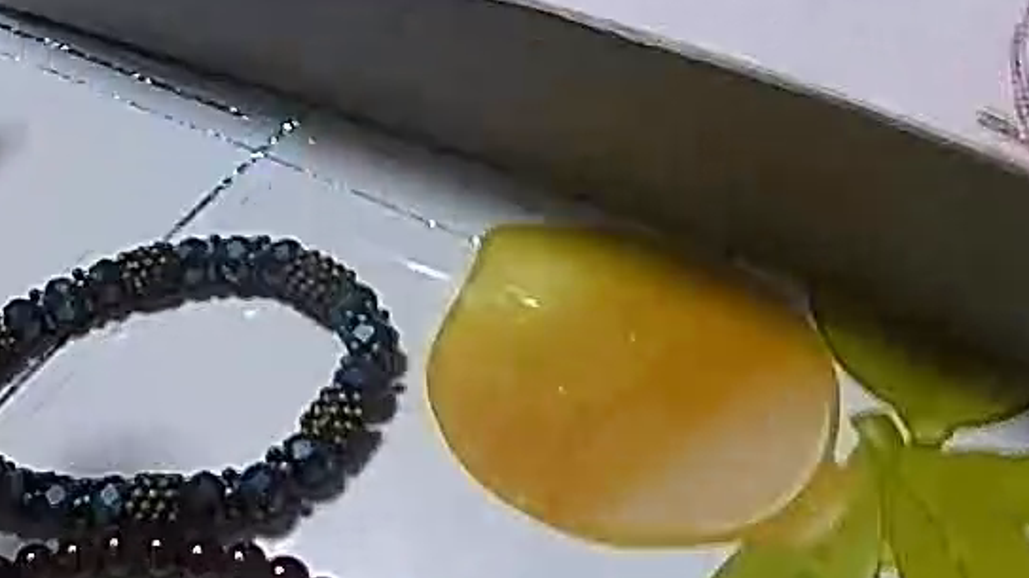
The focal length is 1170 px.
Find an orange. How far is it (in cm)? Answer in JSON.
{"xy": [626, 389], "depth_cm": 15.5}
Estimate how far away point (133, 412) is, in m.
0.159
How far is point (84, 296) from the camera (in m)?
0.171
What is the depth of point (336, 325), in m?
0.164
